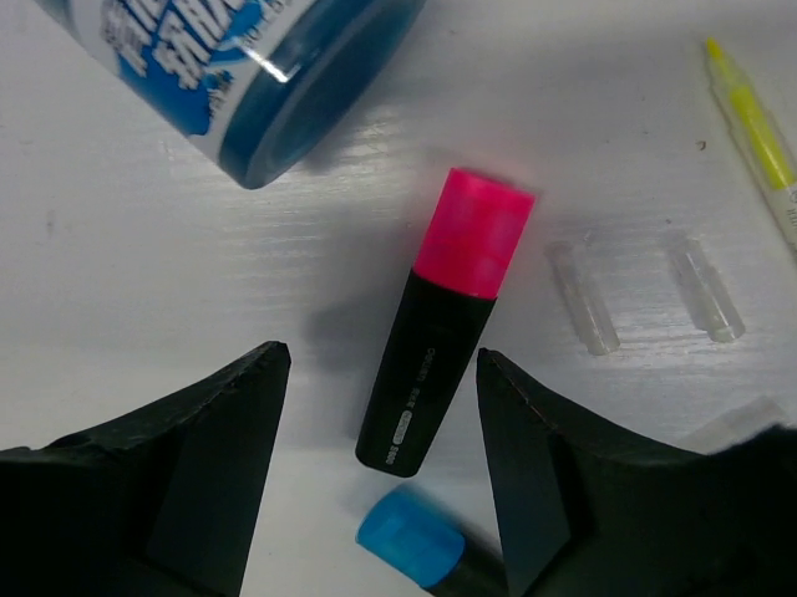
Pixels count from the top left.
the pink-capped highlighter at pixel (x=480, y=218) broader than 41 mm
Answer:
No.
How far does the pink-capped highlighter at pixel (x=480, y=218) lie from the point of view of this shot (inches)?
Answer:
5
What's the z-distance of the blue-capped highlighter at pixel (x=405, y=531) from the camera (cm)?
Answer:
18
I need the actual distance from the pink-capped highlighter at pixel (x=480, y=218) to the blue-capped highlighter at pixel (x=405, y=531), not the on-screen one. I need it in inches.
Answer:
5
